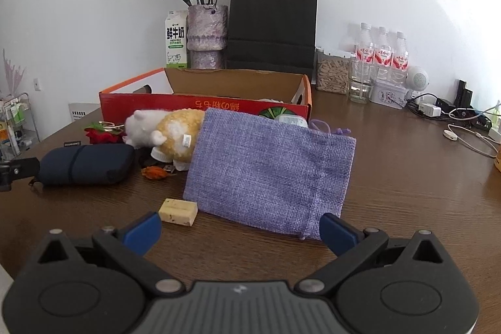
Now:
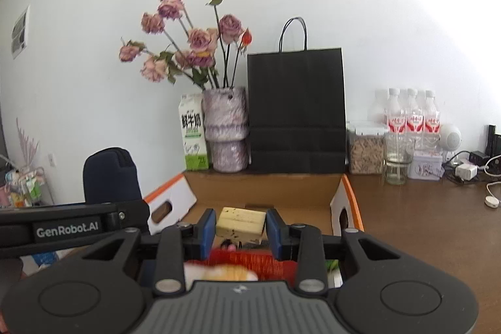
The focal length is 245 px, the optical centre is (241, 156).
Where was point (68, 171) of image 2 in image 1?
[53, 92]
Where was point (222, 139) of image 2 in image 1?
[202, 49]
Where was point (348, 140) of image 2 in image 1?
[317, 59]
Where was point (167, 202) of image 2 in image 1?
[147, 86]
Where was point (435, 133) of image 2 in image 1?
[402, 70]
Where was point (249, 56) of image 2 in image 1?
out of view
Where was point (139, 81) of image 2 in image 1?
[131, 0]
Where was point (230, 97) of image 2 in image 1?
[213, 12]
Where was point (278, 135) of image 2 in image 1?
[252, 48]
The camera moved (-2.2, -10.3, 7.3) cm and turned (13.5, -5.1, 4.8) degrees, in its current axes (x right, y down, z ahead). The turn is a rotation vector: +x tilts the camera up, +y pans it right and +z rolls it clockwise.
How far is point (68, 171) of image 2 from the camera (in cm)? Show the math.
Match in image 1: (53, 92)
Lens distortion: too large to triangulate
Depth by eye ~ 120.9 cm
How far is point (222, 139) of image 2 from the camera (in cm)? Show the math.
Match in image 1: (202, 49)
Lens distortion: too large to triangulate
Depth by eye ~ 69.0 cm
